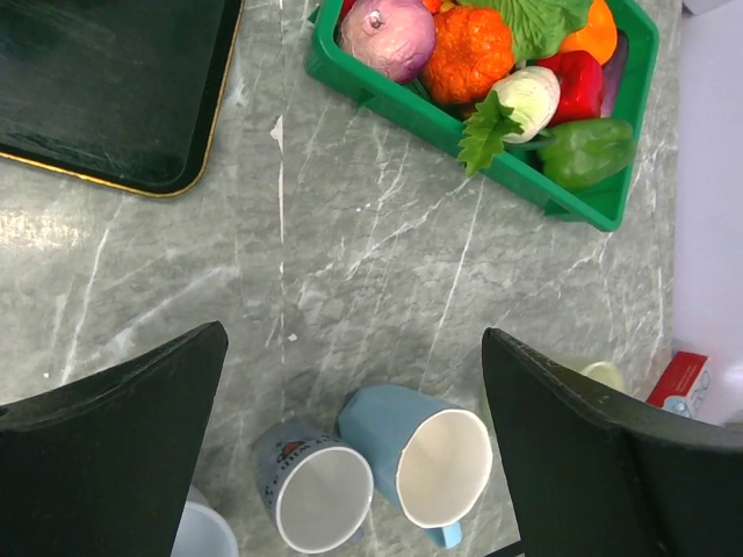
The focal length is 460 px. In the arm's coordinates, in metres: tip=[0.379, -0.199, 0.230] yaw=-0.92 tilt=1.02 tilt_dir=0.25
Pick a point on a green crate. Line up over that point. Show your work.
Green crate: at (597, 205)
Where the gripper would land: (208, 308)
Gap right in the picture ≈ 0.395 m
Gap up in the picture ≈ 0.108 m
Picture right, in the arm's axes = (cos(yaw), sin(yaw)) = (cos(-0.92), sin(-0.92)) = (0.606, -0.796)
Picture up, in the arm's axes = (-sin(yaw), cos(yaw)) = (0.796, 0.606)
Move = gap right × picture right + gap up × picture up = 0.395 × (0.606, -0.796) + 0.108 × (0.796, 0.606) = (0.325, -0.249) m
New position = tip + move = (0.379, -0.199) + (0.325, -0.249) = (0.704, -0.448) m
Length of the move = √(0.325² + (-0.249)²) = 0.409 m
Lined up to begin with (within 0.02 m)? 0.409 ≥ 0.02, so no
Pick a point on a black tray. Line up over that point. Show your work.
Black tray: at (112, 84)
Where the gripper would land: (208, 308)
Gap right in the picture ≈ -0.066 m
Gap up in the picture ≈ 0.147 m
Picture right, in the arm's axes = (cos(yaw), sin(yaw)) = (cos(-0.92), sin(-0.92)) = (0.606, -0.796)
Picture up, in the arm's axes = (-sin(yaw), cos(yaw)) = (0.796, 0.606)
Move = gap right × picture right + gap up × picture up = -0.066 × (0.606, -0.796) + 0.147 × (0.796, 0.606) = (0.077, 0.142) m
New position = tip + move = (0.379, -0.199) + (0.077, 0.142) = (0.456, -0.057) m
Length of the move = √(0.077² + 0.142²) = 0.162 m
Lined up to begin with (within 0.02 m)? 0.162 ≥ 0.02, so no
